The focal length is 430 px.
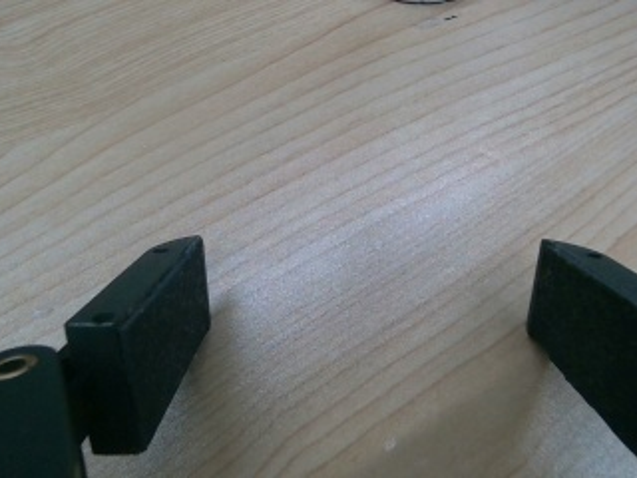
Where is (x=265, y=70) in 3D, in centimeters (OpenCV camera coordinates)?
(-1.9, -6.0, 15.4)

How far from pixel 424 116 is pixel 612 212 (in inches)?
2.73

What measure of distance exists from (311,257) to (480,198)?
0.06 meters

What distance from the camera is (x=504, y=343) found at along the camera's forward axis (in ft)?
0.37

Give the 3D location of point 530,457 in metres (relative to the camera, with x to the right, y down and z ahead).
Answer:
(0.050, 0.051, 0.100)

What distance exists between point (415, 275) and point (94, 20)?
5.83 inches

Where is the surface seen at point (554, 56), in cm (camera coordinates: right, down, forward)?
(9.6, -7.4, 17.3)

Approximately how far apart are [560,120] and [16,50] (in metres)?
0.20

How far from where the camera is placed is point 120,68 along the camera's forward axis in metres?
0.15

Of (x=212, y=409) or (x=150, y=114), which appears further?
(x=150, y=114)

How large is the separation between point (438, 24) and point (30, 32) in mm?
154

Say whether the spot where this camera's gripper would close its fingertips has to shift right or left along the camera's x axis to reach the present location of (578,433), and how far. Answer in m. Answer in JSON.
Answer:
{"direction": "right", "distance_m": 0.052}

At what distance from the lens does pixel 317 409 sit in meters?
0.10

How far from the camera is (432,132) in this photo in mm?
147

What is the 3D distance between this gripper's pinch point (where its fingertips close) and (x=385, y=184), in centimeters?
3.4

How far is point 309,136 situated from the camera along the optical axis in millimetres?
141

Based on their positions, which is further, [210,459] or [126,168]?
[126,168]

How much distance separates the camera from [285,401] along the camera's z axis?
0.329ft

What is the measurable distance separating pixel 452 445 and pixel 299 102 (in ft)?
0.37

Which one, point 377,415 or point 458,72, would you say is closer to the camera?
point 377,415

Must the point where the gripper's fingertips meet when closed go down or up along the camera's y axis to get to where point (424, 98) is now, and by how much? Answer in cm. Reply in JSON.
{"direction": "up", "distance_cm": 5.8}

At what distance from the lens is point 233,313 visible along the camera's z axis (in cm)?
11.1

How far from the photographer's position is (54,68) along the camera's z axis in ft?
0.48

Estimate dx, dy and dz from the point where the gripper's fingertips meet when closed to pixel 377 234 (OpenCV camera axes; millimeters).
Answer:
(5, -9, 13)

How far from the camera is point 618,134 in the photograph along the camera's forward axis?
156mm
